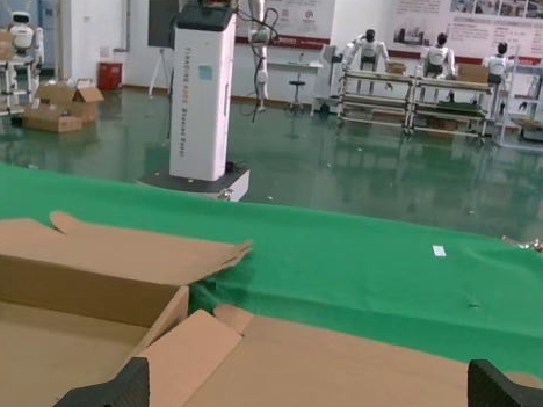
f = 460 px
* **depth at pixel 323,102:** 6.47 metres.
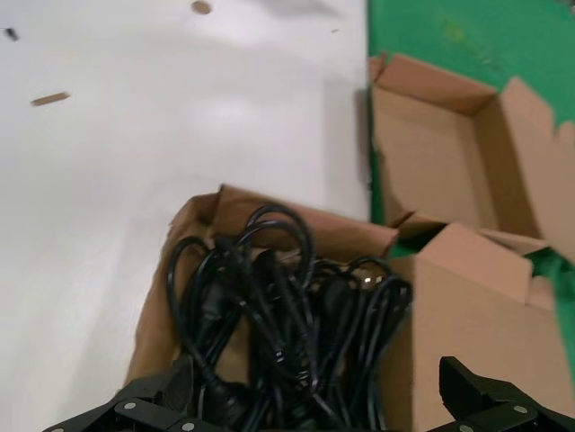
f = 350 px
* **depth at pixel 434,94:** 0.51 metres.
